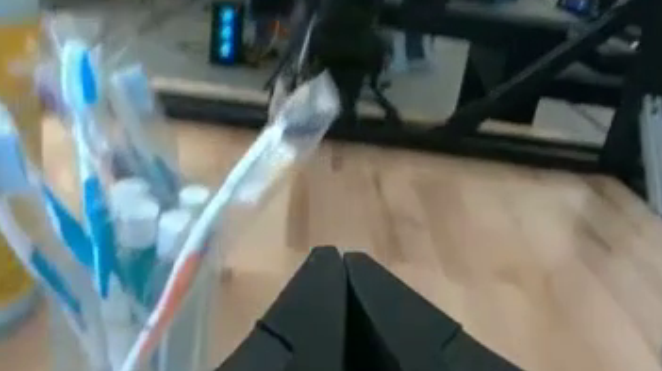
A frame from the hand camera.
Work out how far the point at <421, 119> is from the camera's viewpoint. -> 67.4 centimetres, roughly.
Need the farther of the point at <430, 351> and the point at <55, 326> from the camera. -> The point at <55, 326> is the farther one.
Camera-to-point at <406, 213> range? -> About 49.6 centimetres.
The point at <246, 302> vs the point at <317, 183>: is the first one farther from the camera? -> no
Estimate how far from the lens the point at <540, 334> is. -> About 39.3 centimetres.
